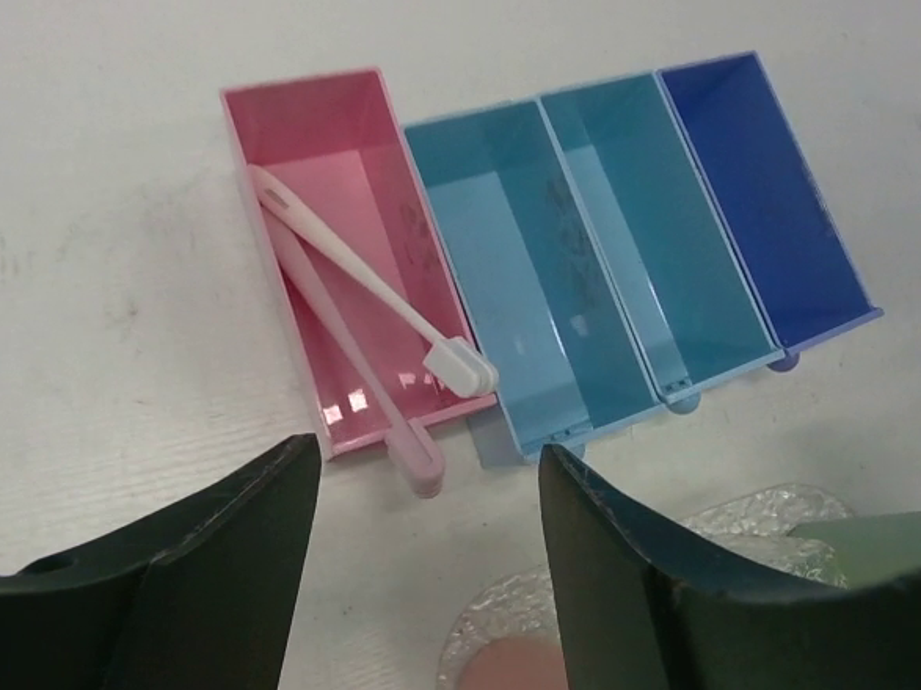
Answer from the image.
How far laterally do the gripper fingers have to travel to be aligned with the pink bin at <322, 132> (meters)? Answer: left: 0.063
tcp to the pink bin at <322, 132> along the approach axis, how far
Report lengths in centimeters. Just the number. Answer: 22.1
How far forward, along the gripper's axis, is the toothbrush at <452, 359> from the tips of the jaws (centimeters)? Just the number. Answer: 8.9
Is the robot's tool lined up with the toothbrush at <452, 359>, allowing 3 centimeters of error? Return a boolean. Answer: false
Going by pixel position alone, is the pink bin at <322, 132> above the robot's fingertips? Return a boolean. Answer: true
